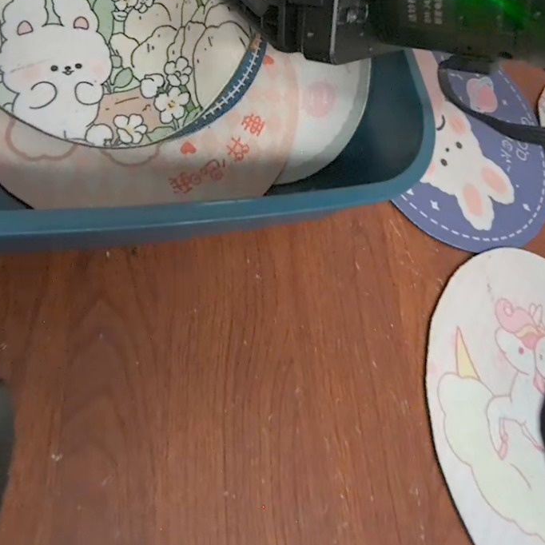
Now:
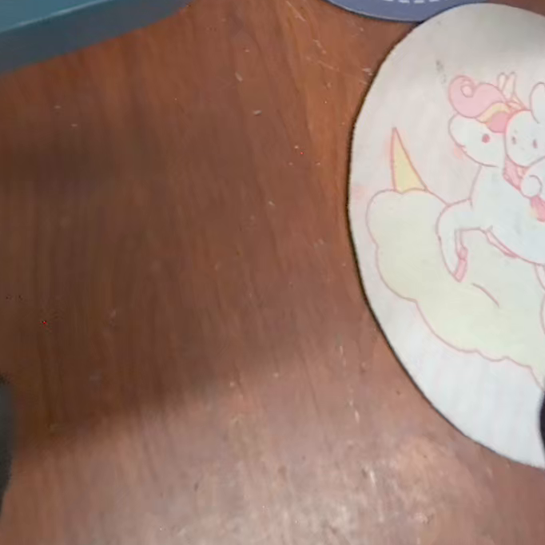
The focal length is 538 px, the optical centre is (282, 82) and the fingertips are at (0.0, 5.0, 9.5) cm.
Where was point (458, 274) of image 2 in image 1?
[501, 453]
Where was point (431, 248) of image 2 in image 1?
[482, 427]
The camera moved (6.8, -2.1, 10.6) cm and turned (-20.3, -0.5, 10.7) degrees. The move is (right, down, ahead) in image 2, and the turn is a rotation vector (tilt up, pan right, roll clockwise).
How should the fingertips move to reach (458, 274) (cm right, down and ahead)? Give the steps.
Same point in image 1: (501, 453)
Lens distortion: small, but non-square pixels can throw off triangulation
Depth: about 20.7 cm
Right of the camera: about 6.8 cm
Down from the camera: about 6.9 cm
Offset = (right, down, depth) - fingertips = (6.8, 6.9, 20.7) - (0.0, 5.0, 9.5) = (6.8, 1.9, 11.2) cm
Between the fingers? no
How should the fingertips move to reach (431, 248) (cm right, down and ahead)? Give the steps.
Same point in image 1: (482, 427)
Lens distortion: small, but non-square pixels can throw off triangulation
Depth: about 20.7 cm
Right of the camera: about 5.7 cm
Down from the camera: about 6.0 cm
Offset = (right, down, depth) - fingertips = (5.7, 6.0, 20.7) - (0.0, 5.0, 9.5) = (5.7, 1.0, 11.2) cm
Between the fingers? no
